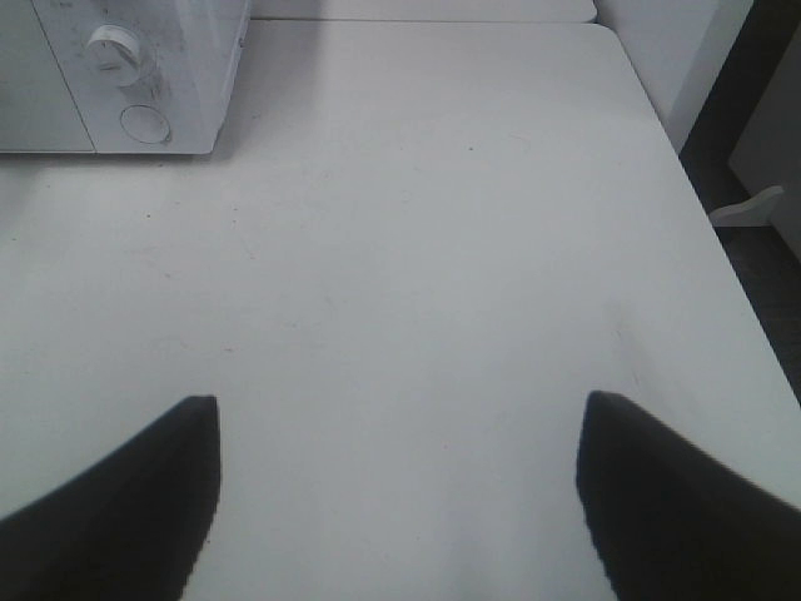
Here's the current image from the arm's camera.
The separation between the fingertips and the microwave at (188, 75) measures forty-one centimetres.
